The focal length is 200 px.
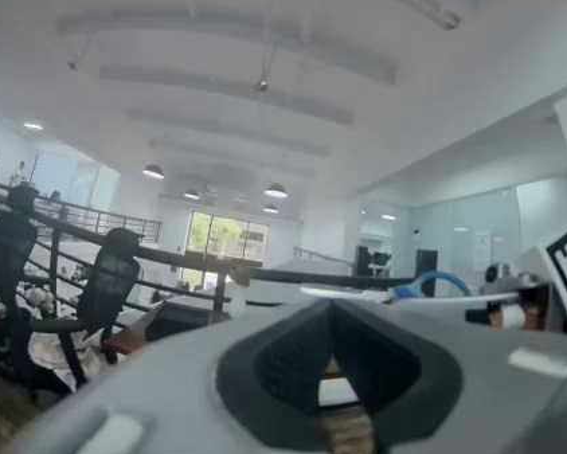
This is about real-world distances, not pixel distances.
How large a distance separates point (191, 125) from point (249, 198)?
351.0 cm

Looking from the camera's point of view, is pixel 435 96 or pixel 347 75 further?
pixel 347 75

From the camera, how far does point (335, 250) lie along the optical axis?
14.584ft

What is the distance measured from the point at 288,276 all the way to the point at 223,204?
22.830ft

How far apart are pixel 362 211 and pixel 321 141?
214.6cm

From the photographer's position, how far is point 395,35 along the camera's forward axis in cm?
157.8

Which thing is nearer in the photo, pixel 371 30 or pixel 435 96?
pixel 435 96

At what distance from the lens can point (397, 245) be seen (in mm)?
4324

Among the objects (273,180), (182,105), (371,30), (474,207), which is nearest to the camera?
(371,30)

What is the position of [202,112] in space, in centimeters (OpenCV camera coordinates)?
(-206.0, -268.5, 440.4)

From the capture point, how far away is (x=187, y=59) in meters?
2.796

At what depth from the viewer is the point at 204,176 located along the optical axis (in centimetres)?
768.2

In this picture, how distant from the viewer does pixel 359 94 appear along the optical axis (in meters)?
2.901

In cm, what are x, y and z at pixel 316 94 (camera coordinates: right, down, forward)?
(52.6, -240.8, 319.3)

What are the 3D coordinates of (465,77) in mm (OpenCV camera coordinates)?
(1544, -1298, 1026)

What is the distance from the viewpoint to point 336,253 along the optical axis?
438.0 centimetres

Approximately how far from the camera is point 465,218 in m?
2.812

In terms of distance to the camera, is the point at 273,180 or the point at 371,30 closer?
the point at 371,30

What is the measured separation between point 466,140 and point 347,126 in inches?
116.34

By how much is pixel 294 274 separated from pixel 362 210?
3.277 meters

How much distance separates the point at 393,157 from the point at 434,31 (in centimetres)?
172.5

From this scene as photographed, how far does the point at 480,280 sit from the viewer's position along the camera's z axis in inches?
91.99

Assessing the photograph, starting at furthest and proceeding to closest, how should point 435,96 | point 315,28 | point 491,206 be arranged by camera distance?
point 491,206 > point 315,28 > point 435,96
